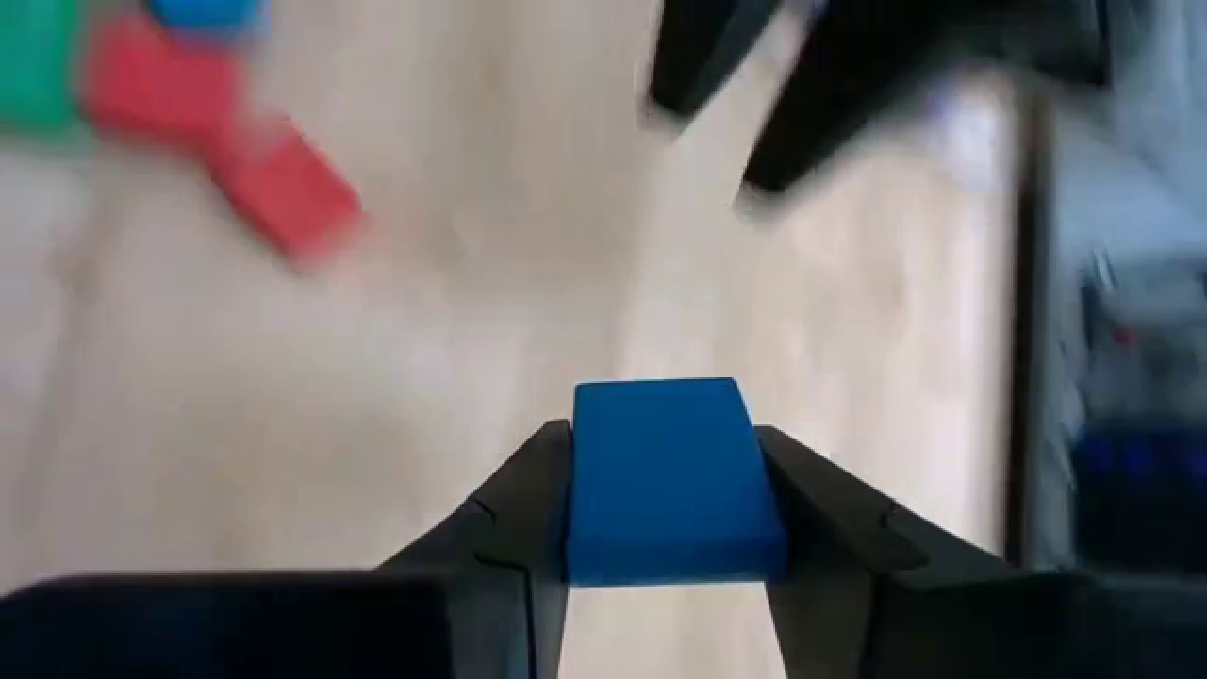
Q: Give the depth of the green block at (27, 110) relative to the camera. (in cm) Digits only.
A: 16.2
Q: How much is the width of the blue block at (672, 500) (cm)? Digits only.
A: 2.7
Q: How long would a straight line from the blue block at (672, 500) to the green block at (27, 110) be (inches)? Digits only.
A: 7.9
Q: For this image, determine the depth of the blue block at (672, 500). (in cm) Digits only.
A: 8.2
